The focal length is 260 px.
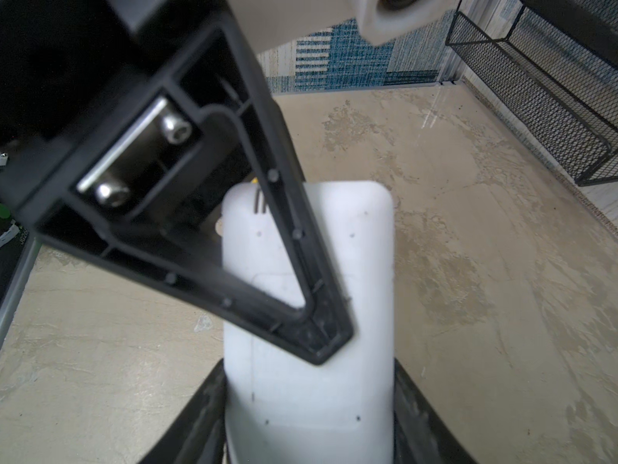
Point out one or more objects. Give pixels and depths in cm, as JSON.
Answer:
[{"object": "white remote", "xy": [310, 401], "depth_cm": 7.6}]

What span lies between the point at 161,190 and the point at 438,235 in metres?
0.336

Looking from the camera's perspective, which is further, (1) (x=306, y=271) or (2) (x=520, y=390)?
(2) (x=520, y=390)

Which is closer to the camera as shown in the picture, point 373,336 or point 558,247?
point 373,336

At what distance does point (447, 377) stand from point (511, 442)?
6.1 cm

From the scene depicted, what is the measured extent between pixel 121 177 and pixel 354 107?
0.480 meters

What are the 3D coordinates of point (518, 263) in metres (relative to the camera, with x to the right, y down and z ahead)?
(0.256, 0.035, 0.320)

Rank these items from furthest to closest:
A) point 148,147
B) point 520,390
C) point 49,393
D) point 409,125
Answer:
point 409,125 → point 520,390 → point 49,393 → point 148,147

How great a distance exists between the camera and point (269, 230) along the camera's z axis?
77mm

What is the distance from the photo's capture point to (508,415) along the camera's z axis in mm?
234

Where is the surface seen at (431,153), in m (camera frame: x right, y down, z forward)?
(0.197, -0.119, 0.421)

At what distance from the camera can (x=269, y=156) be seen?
6.6 centimetres

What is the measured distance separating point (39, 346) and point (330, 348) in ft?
1.017

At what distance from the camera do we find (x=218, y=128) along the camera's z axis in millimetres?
63

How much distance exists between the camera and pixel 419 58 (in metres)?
0.579

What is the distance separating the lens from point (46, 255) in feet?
0.934

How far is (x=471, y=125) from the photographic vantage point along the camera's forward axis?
18.62 inches

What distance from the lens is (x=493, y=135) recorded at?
18.11 inches
